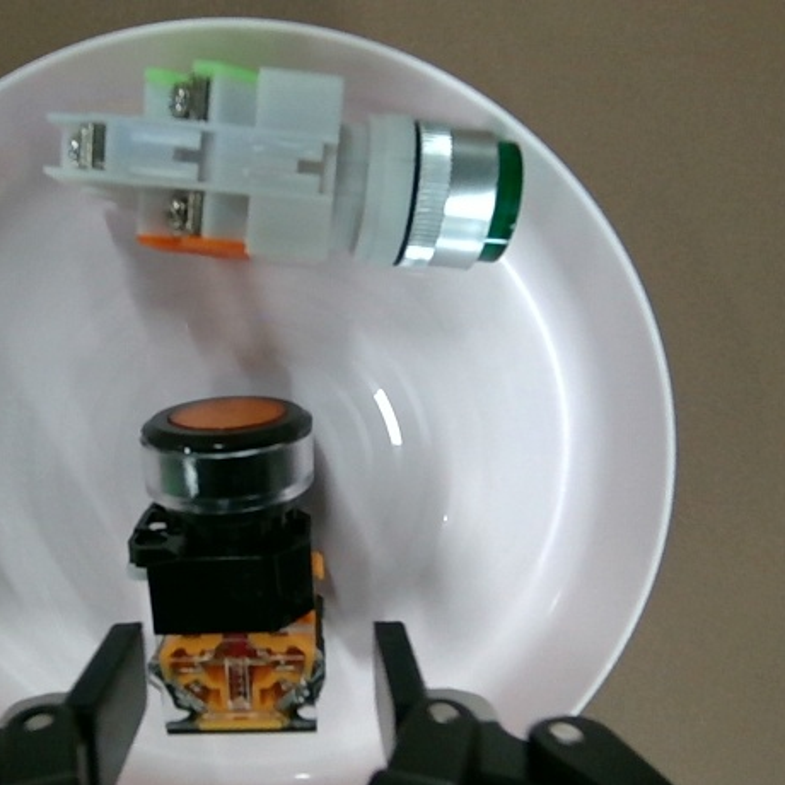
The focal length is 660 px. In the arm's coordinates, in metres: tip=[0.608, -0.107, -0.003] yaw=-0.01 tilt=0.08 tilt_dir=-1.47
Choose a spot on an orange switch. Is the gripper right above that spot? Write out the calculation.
Orange switch: pixel (227, 555)
Where the gripper would land: (257, 652)
Offset right in the image ≈ -0.003 m
Offset up in the image ≈ 0.038 m
Image right, in the arm's axes = (cos(yaw), sin(yaw)) = (cos(-0.01), sin(-0.01)) = (1.000, -0.010)
Image up, in the arm's axes = (-sin(yaw), cos(yaw)) = (0.010, 1.000)
Move = offset right × image right + offset up × image up = -0.003 × (1.000, -0.010) + 0.038 × (0.010, 1.000) = (-0.003, 0.038) m
New position = tip + move = (0.608, -0.107) + (-0.003, 0.038) = (0.605, -0.069) m
Length of the move = √((-0.003)² + 0.038²) = 0.038 m
Lined up (within 0.02 m)? 0.038 ≥ 0.02, so no
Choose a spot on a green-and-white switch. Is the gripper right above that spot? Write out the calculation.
Green-and-white switch: pixel (287, 166)
Where the gripper would land: (257, 652)
Offset right in the image ≈ 0.010 m
Offset up in the image ≈ 0.109 m
Image right, in the arm's axes = (cos(yaw), sin(yaw)) = (cos(-0.01), sin(-0.01)) = (1.000, -0.010)
Image up, in the arm's axes = (-sin(yaw), cos(yaw)) = (0.010, 1.000)
Move = offset right × image right + offset up × image up = 0.010 × (1.000, -0.010) + 0.109 × (0.010, 1.000) = (0.011, 0.109) m
New position = tip + move = (0.608, -0.107) + (0.011, 0.109) = (0.619, 0.002) m
Length of the move = √(0.011² + 0.109²) = 0.110 m
Lined up (within 0.02 m)? 0.110 ≥ 0.02, so no
